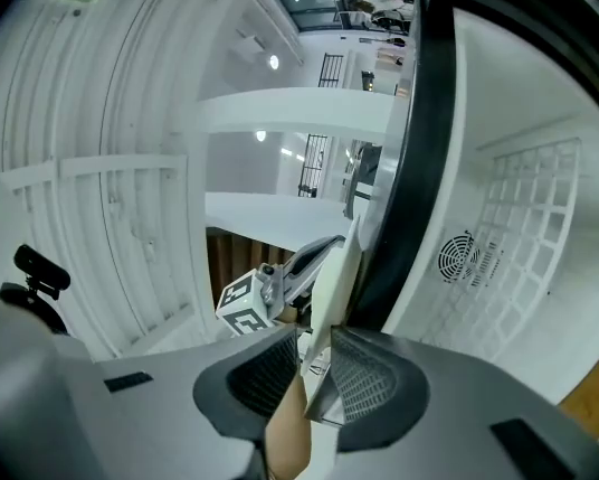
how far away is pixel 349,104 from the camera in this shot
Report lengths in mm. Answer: 716
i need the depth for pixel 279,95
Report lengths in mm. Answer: 840
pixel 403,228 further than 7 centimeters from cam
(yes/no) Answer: Yes.
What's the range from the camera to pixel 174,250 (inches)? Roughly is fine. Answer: 66
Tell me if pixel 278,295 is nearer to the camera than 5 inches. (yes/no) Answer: No.
